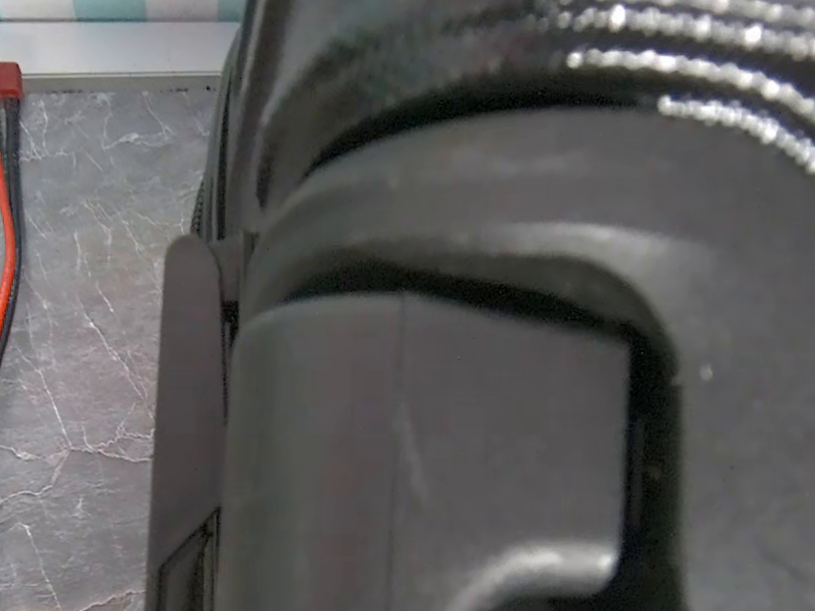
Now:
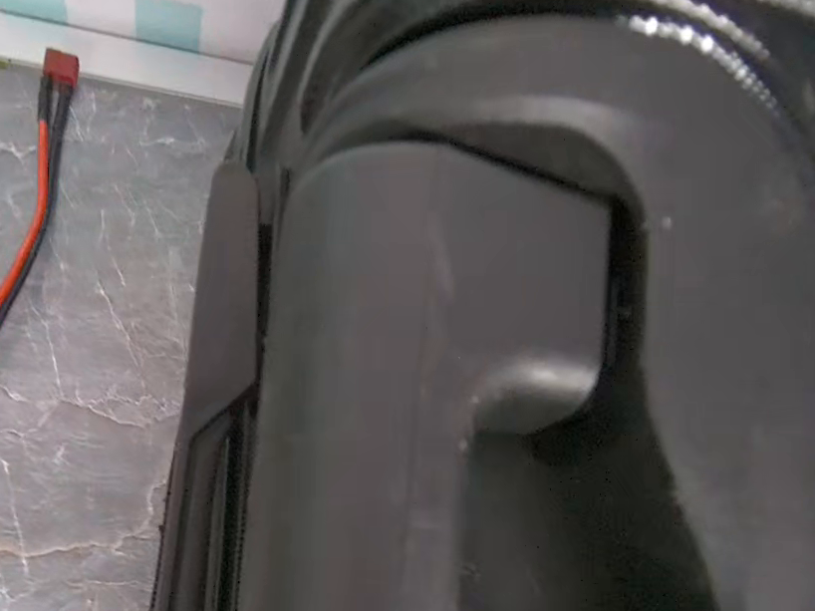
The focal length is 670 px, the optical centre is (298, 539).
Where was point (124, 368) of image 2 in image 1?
[128, 402]
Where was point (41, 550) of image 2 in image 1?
[78, 608]
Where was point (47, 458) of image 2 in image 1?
[67, 513]
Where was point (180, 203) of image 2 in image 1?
[157, 206]
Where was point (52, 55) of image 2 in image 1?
out of view
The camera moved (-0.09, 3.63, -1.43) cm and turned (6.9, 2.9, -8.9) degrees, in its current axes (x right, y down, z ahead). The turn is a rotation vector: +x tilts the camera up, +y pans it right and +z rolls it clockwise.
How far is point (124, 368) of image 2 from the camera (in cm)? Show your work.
In image 1: (128, 402)
Lens distortion: small, but non-square pixels can throw off triangulation
Estimated depth ≈ 27.3 cm
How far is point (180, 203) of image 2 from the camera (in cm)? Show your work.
In image 1: (157, 206)
Lens distortion: small, but non-square pixels can throw off triangulation
Estimated depth ≈ 28.4 cm
